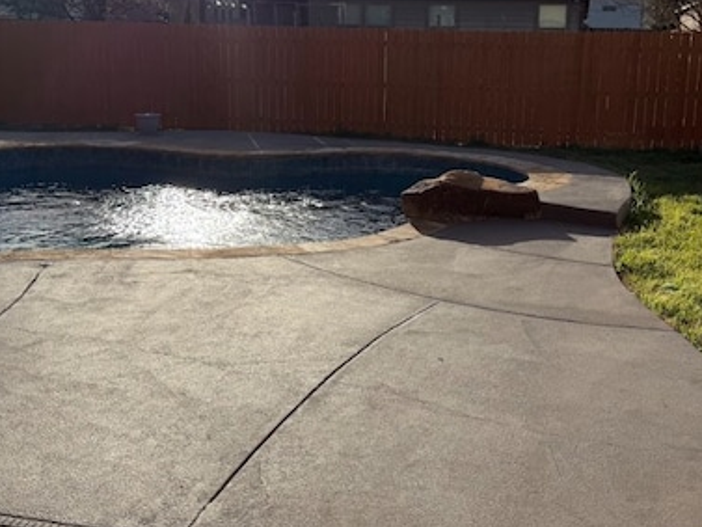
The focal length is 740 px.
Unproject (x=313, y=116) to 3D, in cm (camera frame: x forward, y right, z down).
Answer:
(1253, -63, -251)

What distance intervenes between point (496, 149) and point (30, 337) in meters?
8.39

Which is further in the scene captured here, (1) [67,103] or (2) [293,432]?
(1) [67,103]

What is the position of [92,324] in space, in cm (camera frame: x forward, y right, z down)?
(395, -132, 31)

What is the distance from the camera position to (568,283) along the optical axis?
4.69 m

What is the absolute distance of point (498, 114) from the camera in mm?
11430

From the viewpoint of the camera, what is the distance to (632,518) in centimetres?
236

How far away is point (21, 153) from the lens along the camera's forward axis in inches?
418

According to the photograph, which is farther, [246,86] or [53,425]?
[246,86]

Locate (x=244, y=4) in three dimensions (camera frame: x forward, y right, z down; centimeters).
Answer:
(2176, -316, -771)

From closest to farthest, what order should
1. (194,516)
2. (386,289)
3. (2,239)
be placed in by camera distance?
(194,516) → (386,289) → (2,239)

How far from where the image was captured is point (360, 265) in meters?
5.06

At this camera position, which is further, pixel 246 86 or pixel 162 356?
pixel 246 86

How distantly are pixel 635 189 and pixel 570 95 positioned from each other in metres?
3.69

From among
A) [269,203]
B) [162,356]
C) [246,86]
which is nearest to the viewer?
[162,356]

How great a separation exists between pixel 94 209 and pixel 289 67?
4.89m

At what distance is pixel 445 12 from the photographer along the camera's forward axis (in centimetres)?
1900

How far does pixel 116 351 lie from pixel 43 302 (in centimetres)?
89

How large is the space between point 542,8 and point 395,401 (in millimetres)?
17383

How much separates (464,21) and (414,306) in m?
16.3

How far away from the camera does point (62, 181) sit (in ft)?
34.0

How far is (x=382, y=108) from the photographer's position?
12083mm

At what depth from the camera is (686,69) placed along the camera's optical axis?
1034 cm
